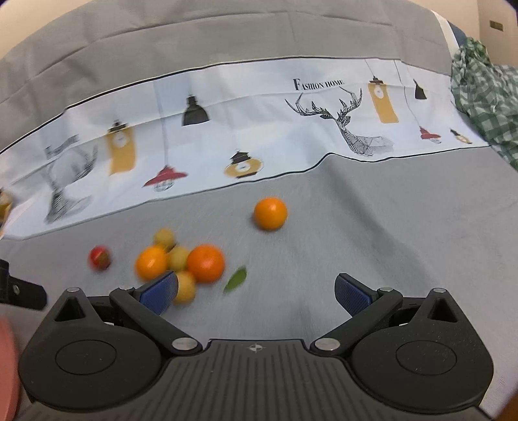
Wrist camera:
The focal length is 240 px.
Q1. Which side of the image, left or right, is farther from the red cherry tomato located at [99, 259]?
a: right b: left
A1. a

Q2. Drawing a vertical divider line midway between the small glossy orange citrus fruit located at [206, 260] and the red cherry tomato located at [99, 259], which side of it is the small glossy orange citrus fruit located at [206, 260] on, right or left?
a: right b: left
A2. a

